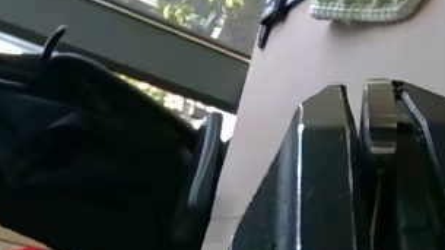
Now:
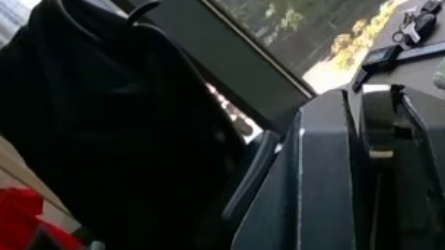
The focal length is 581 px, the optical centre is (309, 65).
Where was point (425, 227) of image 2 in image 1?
on the gripper
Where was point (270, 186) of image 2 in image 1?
on the gripper
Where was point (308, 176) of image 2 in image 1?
on the gripper
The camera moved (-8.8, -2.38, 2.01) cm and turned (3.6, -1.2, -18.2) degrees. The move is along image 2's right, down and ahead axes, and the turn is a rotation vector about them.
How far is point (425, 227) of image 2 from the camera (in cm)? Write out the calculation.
In image 1: it moves with the camera, so can't triangulate
Estimated depth ≈ 6.7 cm
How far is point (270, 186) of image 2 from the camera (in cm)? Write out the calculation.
In image 1: it moves with the camera, so can't triangulate
Estimated depth ≈ 7.5 cm
